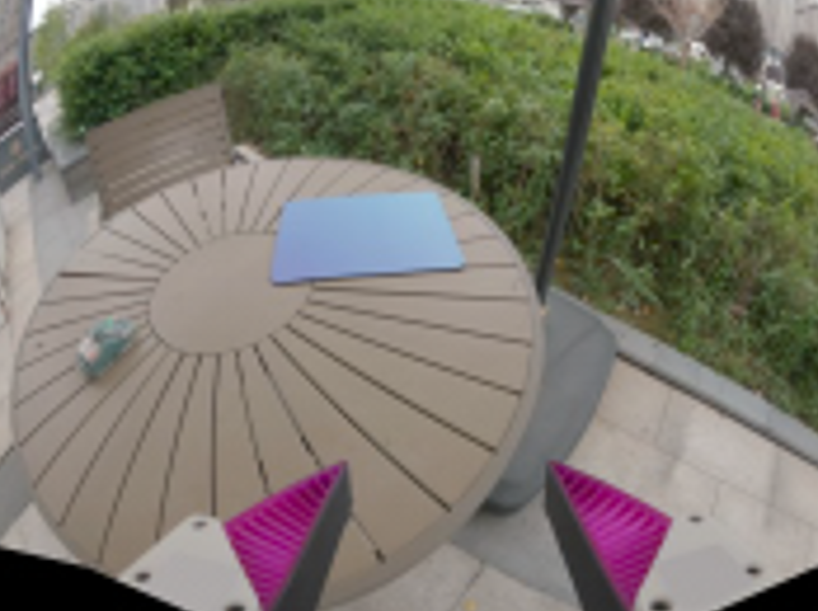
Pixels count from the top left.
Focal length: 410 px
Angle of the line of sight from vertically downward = 46 degrees
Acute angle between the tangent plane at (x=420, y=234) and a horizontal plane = 0 degrees
